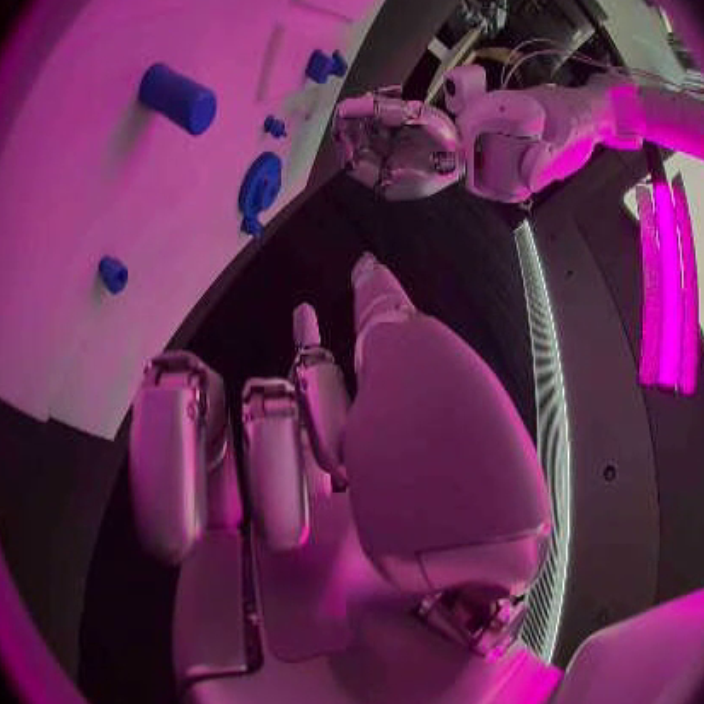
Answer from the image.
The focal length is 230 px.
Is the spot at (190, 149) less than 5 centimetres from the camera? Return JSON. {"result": false}
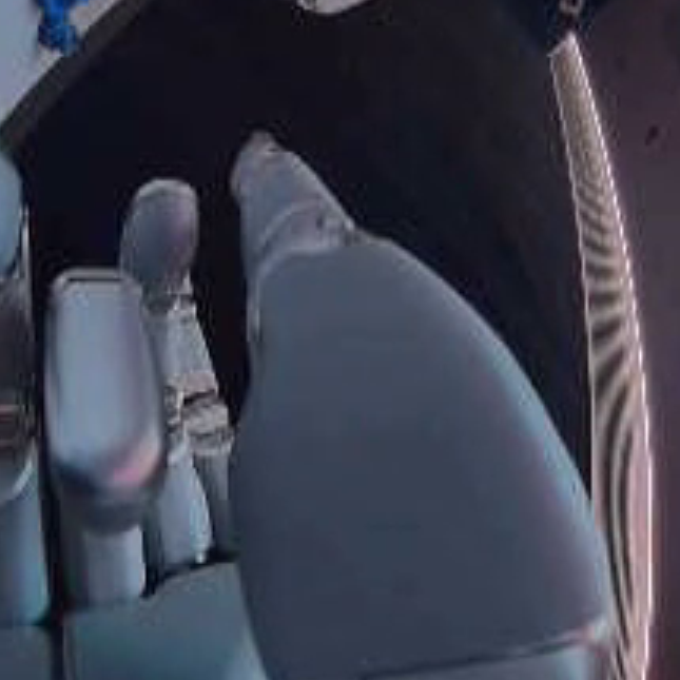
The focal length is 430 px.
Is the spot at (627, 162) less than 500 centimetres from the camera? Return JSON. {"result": true}
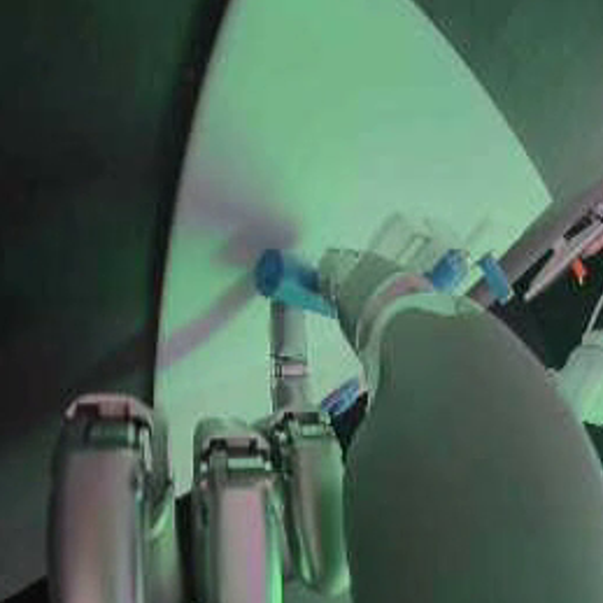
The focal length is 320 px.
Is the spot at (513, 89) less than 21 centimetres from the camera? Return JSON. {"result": true}
